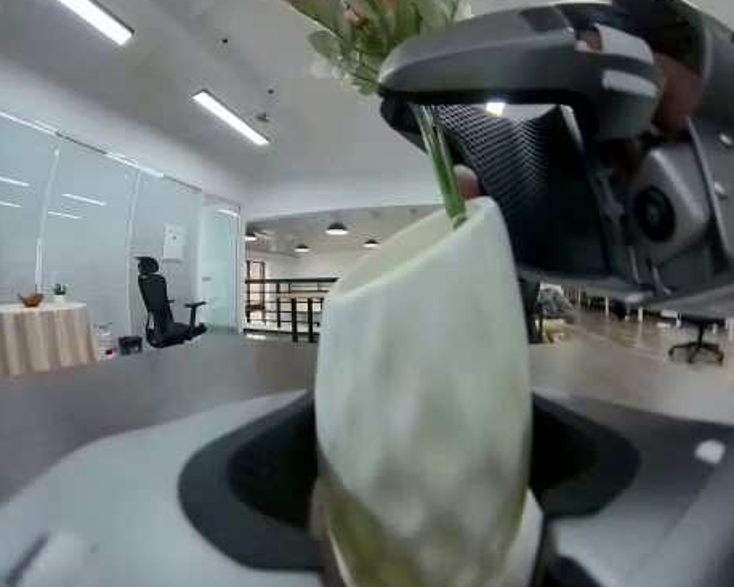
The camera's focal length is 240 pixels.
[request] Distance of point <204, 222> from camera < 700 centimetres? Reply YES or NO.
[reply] YES
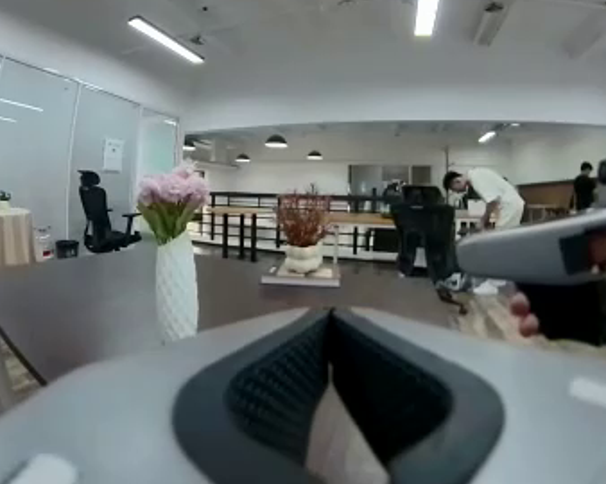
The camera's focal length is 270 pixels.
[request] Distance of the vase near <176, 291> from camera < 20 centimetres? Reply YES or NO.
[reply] NO
